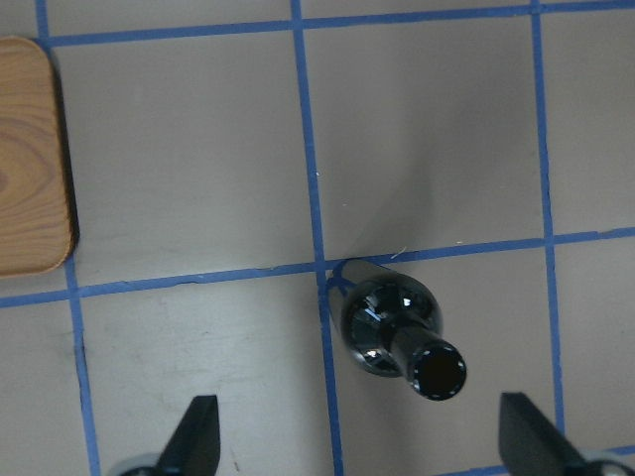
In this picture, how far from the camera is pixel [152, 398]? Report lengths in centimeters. Approx. 45.7 centimeters
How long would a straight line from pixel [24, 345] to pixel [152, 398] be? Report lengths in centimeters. Approx. 13.3 centimeters
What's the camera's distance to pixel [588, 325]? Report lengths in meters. Approx. 0.489 meters
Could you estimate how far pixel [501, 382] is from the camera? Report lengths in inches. Approx. 19.1 inches
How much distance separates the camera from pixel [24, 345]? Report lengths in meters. Approx. 0.445 meters
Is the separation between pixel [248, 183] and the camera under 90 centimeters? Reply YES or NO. YES
